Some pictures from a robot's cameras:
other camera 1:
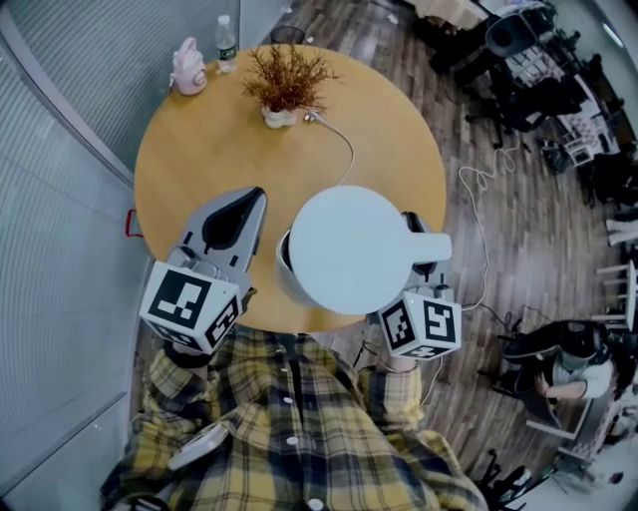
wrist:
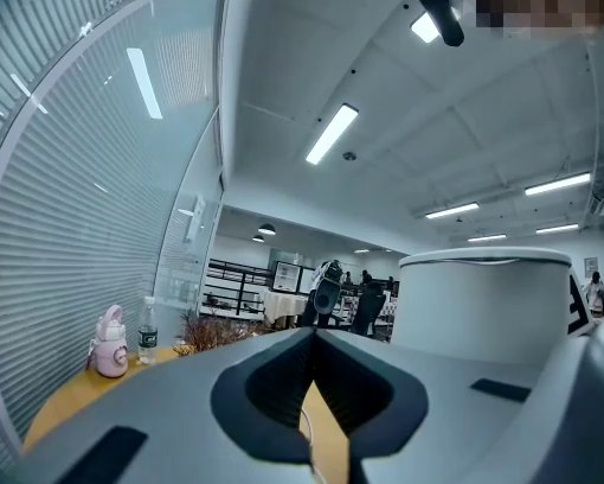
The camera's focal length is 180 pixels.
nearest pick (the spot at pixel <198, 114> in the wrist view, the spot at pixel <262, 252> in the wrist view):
The spot at pixel <198, 114> in the wrist view.
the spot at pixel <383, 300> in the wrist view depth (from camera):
2.05 meters.
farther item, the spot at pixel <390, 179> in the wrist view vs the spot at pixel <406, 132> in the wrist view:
The spot at pixel <390, 179> in the wrist view.
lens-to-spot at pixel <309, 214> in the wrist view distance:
3.95 meters.
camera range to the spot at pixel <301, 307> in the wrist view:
2.54 meters.
